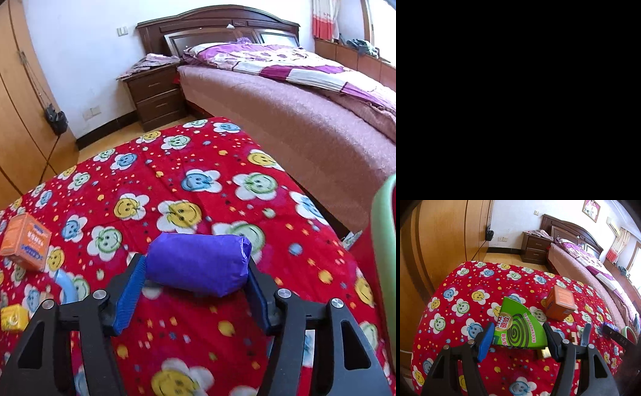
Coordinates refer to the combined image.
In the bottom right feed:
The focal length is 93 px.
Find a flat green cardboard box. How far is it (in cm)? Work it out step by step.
Position in the image: (519, 327)
Edge pixels: (497, 320), (543, 327)
Span in the image = √((543 − 497)² + (327 − 320)²) = 47 px
Physical span ≈ 5.4 cm
Distance = focal length × physical span ÷ span in the image = 93 × 5.4 ÷ 47 = 10.7 cm
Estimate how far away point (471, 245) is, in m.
0.594
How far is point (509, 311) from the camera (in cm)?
11.1
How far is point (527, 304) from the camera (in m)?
0.186
